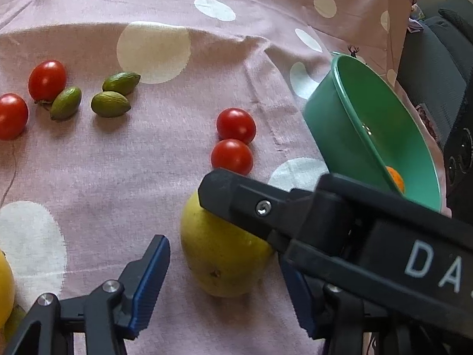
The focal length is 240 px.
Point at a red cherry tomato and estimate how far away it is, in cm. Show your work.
Position in the image: (234, 123)
Edges: (216, 121), (255, 128)
Apparent span = √((255 - 216)² + (128 - 121)²) = 40 px
Real span ≈ 3.0 cm
Distance = focal length · real span / apparent span = 240 · 3.0 / 40 = 18.0 cm
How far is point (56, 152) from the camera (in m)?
0.125
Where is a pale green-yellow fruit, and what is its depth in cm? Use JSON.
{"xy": [226, 258], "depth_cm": 10.0}
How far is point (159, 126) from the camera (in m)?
0.167
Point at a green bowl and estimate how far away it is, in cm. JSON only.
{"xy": [363, 130], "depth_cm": 14.6}
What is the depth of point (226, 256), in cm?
10.0
